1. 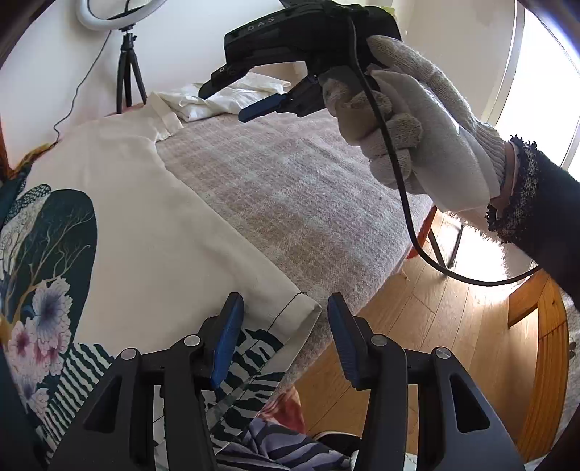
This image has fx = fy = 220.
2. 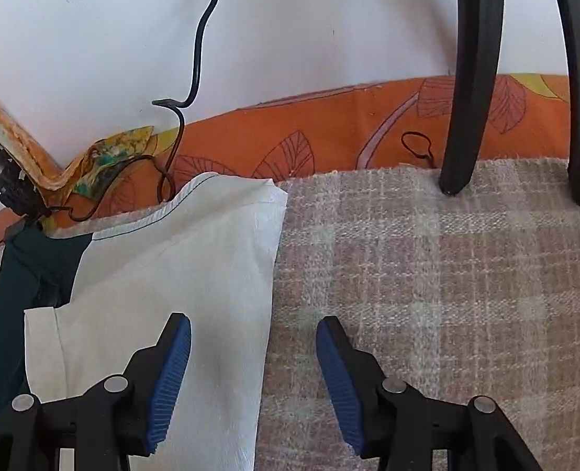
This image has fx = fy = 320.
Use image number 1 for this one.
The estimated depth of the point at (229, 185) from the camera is 19.2 centimetres.
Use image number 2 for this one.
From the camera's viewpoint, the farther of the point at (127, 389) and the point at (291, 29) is the point at (291, 29).
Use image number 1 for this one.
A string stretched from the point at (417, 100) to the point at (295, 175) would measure 13.7 centimetres.
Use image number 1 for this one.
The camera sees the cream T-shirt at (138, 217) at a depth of 15.1 centimetres.
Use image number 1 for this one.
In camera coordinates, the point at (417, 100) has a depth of 10.4 centimetres.
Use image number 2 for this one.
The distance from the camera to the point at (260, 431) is 10.8 centimetres.
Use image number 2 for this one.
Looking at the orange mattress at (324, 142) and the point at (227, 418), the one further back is the orange mattress at (324, 142).
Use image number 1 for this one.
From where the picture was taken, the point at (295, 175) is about 21.5 centimetres away.
